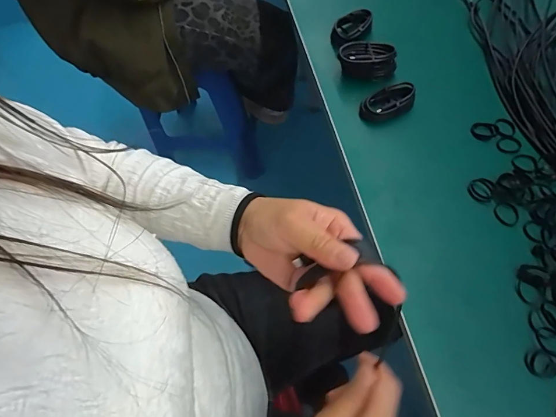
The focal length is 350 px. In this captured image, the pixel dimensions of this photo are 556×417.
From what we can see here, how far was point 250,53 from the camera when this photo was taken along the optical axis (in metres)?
0.81

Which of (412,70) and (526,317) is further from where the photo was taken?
(412,70)

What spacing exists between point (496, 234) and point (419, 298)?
0.11 metres

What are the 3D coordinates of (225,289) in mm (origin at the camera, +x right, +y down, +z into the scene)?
(-72, 114, 498)

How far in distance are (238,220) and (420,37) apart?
1.451 feet

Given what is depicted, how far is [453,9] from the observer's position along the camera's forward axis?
1.765 feet

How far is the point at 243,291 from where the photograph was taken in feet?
1.64

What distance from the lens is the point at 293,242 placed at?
0.26 m

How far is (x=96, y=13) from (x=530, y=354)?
905 millimetres

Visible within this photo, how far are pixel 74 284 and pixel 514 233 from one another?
39.2 centimetres

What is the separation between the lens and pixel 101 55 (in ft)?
2.61

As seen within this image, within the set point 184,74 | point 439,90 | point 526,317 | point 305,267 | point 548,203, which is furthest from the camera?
point 184,74

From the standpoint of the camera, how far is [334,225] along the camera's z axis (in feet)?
0.87

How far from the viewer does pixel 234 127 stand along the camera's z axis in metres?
1.10

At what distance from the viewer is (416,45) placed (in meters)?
0.53

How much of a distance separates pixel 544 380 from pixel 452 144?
10.42 inches

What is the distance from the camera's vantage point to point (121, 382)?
17.6cm

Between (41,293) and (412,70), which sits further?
(412,70)

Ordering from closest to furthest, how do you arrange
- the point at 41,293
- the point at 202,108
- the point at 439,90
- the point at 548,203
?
the point at 41,293, the point at 548,203, the point at 439,90, the point at 202,108

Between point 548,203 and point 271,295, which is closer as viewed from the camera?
point 548,203

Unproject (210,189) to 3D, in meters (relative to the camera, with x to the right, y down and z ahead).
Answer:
(-0.061, -0.017, 0.327)

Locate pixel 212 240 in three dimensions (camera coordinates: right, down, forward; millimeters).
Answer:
(-58, 29, 323)

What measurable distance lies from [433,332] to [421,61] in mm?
385
